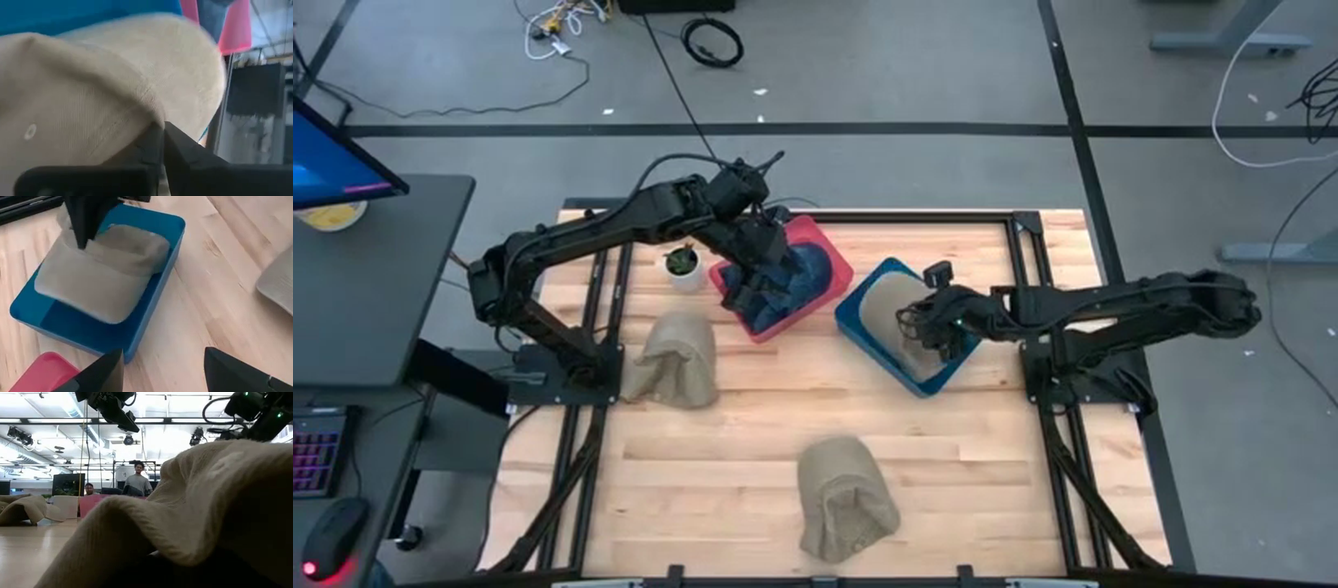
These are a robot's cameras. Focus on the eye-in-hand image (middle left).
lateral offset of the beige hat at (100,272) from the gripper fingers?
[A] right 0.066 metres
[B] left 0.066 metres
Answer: [B] left 0.066 metres
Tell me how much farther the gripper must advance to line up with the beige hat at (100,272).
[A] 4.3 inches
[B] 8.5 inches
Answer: [B] 8.5 inches
